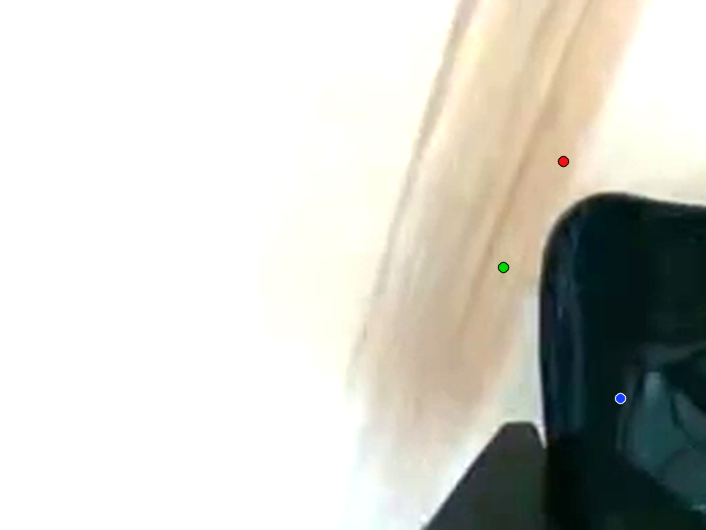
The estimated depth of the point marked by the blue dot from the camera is 10 cm.
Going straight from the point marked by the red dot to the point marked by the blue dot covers 3 cm.
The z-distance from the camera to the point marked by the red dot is 10 cm.
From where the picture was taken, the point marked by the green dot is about 11 cm away.
